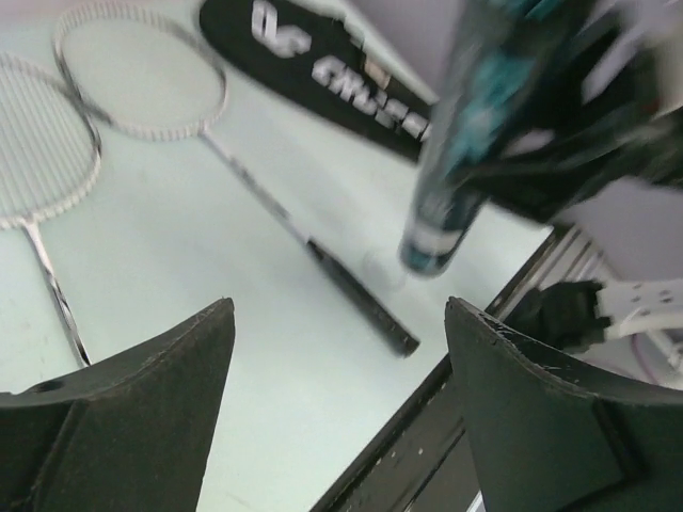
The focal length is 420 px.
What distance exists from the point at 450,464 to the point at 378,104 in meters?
0.575

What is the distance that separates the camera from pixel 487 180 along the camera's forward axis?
0.964ft

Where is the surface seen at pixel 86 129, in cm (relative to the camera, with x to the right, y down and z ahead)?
(-32.2, -16.2, 51.5)

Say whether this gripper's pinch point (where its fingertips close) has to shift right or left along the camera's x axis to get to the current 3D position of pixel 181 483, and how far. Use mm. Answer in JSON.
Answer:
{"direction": "left", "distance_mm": 38}

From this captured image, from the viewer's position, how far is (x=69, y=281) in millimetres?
439

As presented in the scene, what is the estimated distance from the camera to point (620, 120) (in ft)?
0.740

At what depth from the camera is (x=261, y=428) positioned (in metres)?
0.454

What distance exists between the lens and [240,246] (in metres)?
0.530

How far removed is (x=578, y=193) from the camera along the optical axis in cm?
26.9

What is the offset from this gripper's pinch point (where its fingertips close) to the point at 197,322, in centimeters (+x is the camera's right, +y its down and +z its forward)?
(-4.0, 0.0, -3.2)

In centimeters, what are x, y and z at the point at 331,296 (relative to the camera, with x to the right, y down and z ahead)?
(-1.8, 4.9, 55.0)

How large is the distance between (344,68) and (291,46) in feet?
0.318

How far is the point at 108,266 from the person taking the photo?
46.0 cm

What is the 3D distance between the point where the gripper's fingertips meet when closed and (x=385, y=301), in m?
0.436

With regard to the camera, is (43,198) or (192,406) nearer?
(192,406)

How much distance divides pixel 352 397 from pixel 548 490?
0.450m

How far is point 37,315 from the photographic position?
1.364 ft

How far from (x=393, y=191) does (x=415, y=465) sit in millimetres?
395

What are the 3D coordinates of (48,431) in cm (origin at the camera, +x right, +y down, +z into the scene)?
(-4.0, 2.3, 5.5)

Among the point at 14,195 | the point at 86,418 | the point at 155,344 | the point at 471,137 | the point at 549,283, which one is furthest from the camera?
the point at 549,283

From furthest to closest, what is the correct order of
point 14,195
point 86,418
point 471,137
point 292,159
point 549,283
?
point 549,283 → point 292,159 → point 14,195 → point 471,137 → point 86,418

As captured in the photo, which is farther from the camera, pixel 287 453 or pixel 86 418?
pixel 287 453

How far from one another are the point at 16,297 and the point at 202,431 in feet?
1.373

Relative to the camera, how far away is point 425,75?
0.874 metres

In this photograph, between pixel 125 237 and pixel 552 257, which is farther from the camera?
pixel 552 257

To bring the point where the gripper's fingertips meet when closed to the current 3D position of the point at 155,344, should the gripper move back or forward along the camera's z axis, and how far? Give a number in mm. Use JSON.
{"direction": "back", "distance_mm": 47}

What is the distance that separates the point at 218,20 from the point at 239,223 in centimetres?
36.0
